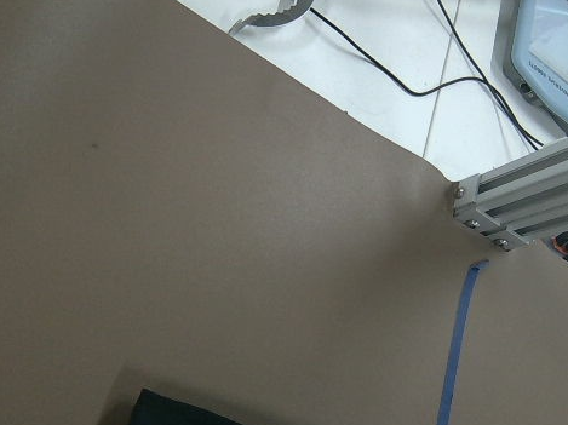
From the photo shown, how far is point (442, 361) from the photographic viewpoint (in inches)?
15.43

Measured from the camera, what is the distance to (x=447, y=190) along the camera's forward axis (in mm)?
435

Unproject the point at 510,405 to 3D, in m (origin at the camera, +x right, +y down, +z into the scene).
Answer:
(0.170, 0.145, 0.413)

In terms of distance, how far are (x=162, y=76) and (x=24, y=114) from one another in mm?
83

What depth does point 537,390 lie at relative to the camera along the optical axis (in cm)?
43.0

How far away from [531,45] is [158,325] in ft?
2.004

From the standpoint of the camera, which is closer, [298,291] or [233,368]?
[233,368]

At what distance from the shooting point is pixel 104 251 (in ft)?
0.988

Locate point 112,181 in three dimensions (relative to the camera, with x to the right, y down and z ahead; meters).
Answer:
(-0.094, -0.017, 0.313)

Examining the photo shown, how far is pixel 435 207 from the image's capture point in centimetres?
42.7

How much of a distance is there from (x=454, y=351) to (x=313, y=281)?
12.6 cm

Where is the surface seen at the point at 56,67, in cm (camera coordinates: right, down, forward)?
(-12.4, -7.9, 31.6)

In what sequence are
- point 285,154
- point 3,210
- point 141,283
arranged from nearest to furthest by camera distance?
point 3,210 < point 141,283 < point 285,154

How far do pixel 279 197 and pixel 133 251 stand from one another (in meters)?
0.100

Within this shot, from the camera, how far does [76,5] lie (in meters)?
0.332

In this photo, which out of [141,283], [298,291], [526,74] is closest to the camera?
[141,283]

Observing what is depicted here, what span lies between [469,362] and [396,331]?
7.0cm

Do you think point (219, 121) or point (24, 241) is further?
point (219, 121)

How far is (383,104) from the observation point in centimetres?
58.4

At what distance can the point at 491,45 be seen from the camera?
70.5 centimetres

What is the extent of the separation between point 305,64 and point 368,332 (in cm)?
28.7

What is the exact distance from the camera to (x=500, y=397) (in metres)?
0.410

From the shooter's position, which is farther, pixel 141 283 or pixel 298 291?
pixel 298 291
